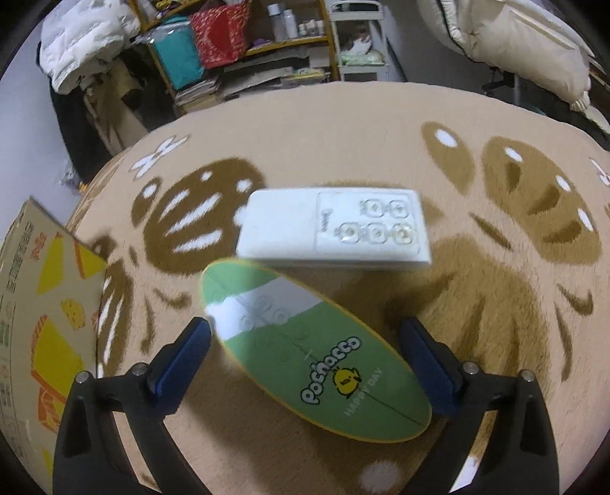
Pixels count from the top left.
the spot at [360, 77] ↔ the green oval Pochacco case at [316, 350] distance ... 1.102 m.
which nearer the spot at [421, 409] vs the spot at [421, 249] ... The spot at [421, 409].
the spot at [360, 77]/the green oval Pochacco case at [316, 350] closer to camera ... The green oval Pochacco case at [316, 350].
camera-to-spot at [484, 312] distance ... 0.098 m.
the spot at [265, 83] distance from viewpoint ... 0.768 m.
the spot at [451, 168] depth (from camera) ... 0.150 m.
